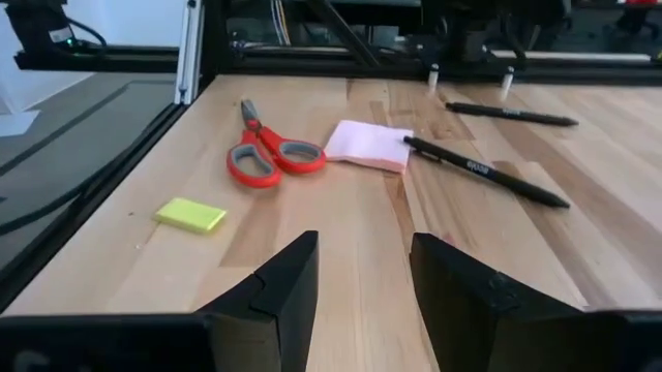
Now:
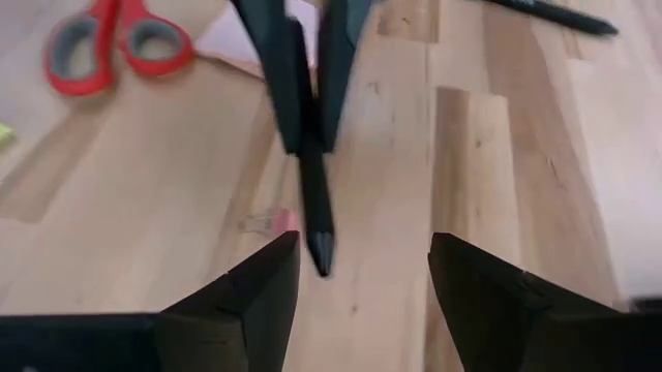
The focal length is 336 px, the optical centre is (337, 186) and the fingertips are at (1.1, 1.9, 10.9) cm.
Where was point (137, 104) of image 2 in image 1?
[298, 193]
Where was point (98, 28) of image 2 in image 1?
[255, 149]
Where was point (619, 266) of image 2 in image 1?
out of view
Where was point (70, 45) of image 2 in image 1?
[237, 162]
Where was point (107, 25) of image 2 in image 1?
[259, 147]
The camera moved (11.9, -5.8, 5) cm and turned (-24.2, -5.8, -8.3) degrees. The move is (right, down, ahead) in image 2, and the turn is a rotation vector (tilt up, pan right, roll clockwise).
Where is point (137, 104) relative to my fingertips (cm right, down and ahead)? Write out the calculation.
Match in image 1: (298, 193)
Lens distortion: small
With the camera's turn undone = (298, 193) rotated by (24.2, 5.8, 8.3) degrees = (341, 40)
Disparity in x = 341 − 137 = 204 px
Pixels from centre = 341 − 337 = 4 px
Depth = (focal length × move right − pixels from centre × move ahead) / disparity = (336 × 11.9 − 4 × 5) / 204 = (3998.4 − 20) / 204 = 3978.4 / 204 = 19.5 cm
Right of the camera ≈ -11.8 cm
Down from the camera ≈ -4.8 cm
From the fingertips = (right, down, depth) − fingertips = (-11.8, -4.8, 19.5) − (1.1, 1.9, 10.9) = (-12.9, -6.7, 8.6) cm
Between the fingers? no
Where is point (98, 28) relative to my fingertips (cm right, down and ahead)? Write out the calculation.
Match in image 1: (255, 149)
Lens distortion: small
With the camera's turn undone = (255, 149) rotated by (24.2, 5.8, 8.3) degrees = (299, -20)
Disparity in x = 299 − 98 = 201 px
Pixels from centre = 299 − 337 = -38 px
Depth = (focal length × move right − pixels from centre × move ahead) / disparity = (336 × 11.9 − (-38) × 5) / 201 = (3998.4 − (-190)) / 201 = 4188.4 / 201 = 20.8 cm
Right of the camera ≈ -15.0 cm
Down from the camera ≈ -9.9 cm
From the fingertips = (right, down, depth) − fingertips = (-15.0, -9.9, 20.8) − (1.1, 1.9, 10.9) = (-16.1, -11.8, 9.9) cm
Between the fingers? no
